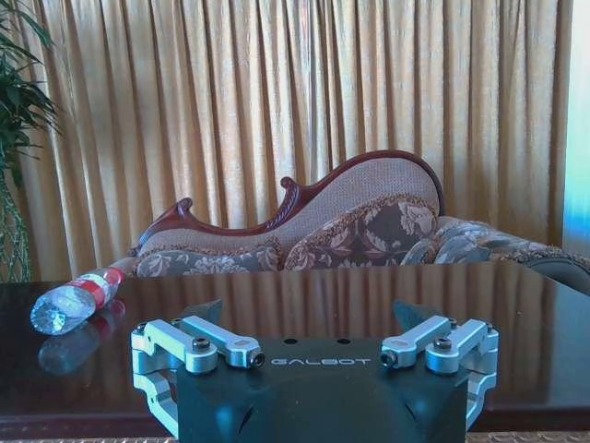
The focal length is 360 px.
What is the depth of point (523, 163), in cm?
238.7
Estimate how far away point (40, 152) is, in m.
2.454
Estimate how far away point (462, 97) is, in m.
2.337
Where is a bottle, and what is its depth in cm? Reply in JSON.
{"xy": [64, 306], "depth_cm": 51.4}
